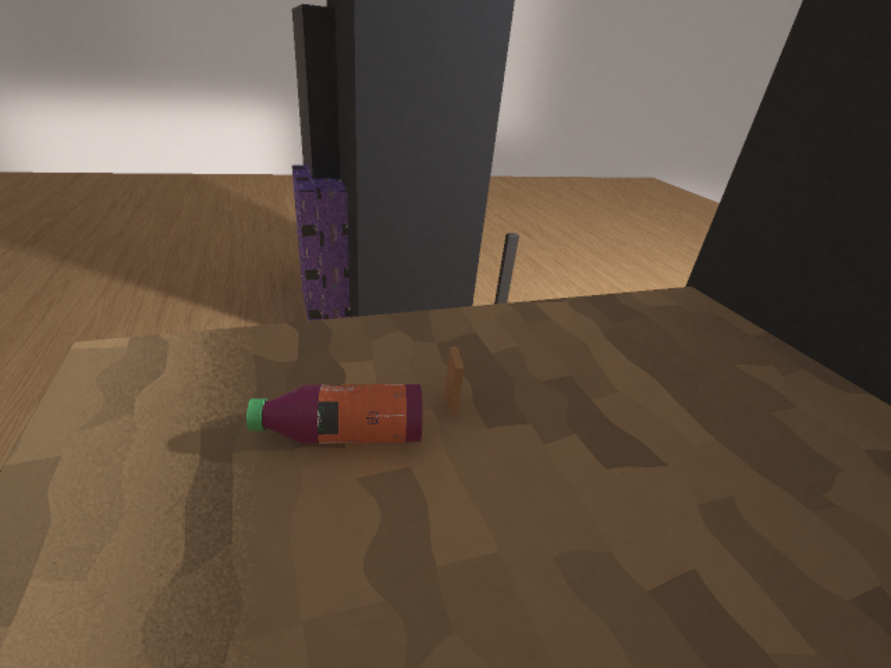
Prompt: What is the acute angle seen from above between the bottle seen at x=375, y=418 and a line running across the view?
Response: roughly 7 degrees

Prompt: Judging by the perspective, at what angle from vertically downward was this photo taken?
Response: roughly 58 degrees

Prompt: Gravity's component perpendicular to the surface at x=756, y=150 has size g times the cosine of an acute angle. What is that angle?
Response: roughly 90 degrees

